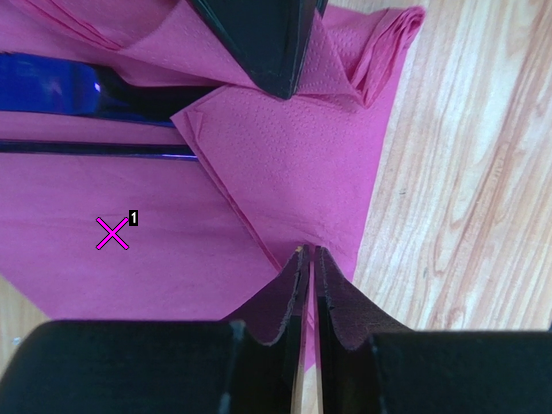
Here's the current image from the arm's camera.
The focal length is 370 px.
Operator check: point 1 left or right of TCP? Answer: Left
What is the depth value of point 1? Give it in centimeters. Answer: About 15 cm
